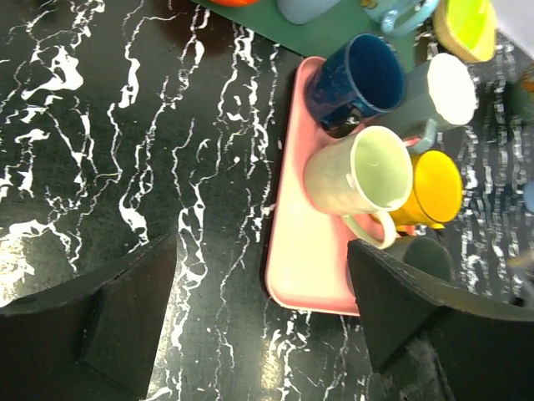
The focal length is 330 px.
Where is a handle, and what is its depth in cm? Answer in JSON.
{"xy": [390, 233], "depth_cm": 33.5}
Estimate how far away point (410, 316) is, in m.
0.09
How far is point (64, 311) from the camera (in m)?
0.07
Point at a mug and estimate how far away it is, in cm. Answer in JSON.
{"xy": [371, 184], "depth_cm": 36.4}
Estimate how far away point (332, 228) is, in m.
0.40
